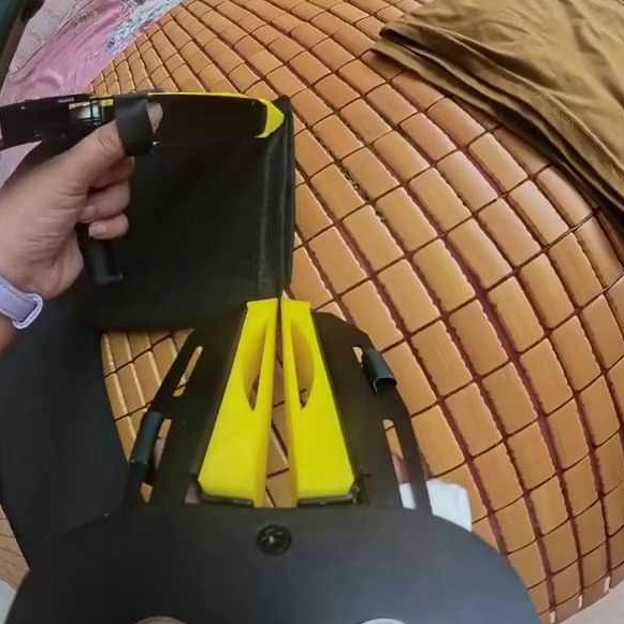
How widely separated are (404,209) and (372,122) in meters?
0.074

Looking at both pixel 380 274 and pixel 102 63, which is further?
pixel 102 63

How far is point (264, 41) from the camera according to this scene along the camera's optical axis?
0.230 m

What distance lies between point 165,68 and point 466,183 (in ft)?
1.223

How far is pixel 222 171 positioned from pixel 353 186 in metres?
0.105

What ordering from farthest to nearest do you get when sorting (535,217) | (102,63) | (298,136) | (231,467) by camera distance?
(102,63)
(298,136)
(535,217)
(231,467)

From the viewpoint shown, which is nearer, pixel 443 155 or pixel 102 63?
pixel 443 155

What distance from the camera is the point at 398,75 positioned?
0.189 m

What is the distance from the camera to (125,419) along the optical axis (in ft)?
0.743

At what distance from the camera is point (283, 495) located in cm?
18.4

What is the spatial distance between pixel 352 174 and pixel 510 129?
0.119 m

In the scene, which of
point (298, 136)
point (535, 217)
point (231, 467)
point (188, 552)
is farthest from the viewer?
point (298, 136)

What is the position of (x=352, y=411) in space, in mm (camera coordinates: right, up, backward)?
(11, -26, -75)

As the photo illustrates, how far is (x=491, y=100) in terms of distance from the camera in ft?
0.526

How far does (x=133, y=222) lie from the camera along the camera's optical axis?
237 mm

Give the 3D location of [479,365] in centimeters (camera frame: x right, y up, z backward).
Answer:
(9.8, -3.1, -16.1)

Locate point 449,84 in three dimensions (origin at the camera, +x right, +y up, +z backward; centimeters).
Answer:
(10.7, 16.5, -17.3)

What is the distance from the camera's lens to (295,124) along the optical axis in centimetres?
21.0

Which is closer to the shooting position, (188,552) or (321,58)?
(188,552)

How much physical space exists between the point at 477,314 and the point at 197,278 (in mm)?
194

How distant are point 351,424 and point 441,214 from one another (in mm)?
153

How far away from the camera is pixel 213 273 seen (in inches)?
8.41

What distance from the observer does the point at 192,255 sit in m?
0.219
